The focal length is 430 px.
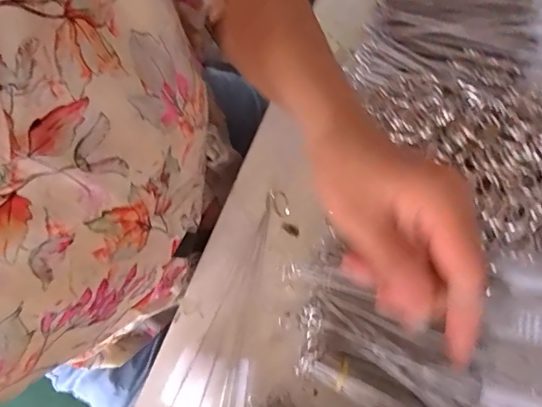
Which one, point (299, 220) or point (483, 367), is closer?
point (483, 367)

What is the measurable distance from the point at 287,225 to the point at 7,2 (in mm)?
276

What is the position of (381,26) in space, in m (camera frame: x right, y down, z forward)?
(0.109, -0.174, 0.430)

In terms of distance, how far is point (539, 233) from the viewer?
36.3 cm

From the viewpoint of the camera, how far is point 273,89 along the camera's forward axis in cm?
30.4

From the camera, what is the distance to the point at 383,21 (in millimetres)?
433

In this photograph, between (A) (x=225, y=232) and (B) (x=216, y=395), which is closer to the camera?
(B) (x=216, y=395)

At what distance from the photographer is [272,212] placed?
407mm

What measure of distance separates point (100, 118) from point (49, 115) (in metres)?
0.026

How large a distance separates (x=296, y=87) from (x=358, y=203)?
0.095 metres

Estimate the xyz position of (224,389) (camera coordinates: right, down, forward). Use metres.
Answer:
(-0.041, 0.163, 0.369)

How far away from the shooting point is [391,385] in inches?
13.22

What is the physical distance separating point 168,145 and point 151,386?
22.4 centimetres

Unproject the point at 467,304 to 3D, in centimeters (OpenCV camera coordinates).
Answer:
(8.7, 4.5, 18.6)

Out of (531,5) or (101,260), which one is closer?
(101,260)

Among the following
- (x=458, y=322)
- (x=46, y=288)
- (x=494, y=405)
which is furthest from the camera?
(x=494, y=405)

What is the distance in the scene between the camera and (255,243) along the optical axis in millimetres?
403

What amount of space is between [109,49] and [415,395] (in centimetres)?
31.8

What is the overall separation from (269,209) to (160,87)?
17.9 centimetres

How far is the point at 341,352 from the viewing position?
35.0 cm

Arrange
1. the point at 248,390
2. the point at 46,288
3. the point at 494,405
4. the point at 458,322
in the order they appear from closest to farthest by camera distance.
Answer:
the point at 458,322
the point at 46,288
the point at 494,405
the point at 248,390

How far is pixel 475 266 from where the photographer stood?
0.606ft

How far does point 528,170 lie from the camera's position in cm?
36.3
